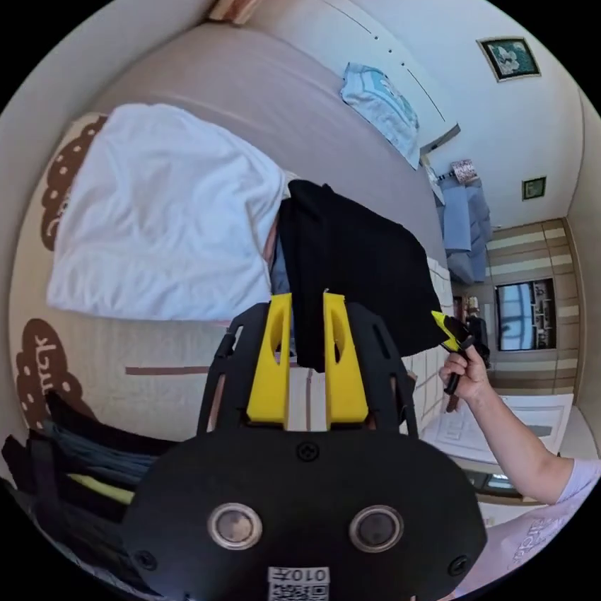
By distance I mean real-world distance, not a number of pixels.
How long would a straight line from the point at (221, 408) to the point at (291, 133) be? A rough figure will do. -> 0.50 m or so.
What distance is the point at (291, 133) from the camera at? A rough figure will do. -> I'd say 0.35 m.
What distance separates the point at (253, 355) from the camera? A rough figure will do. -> Somewhere near 0.08 m.
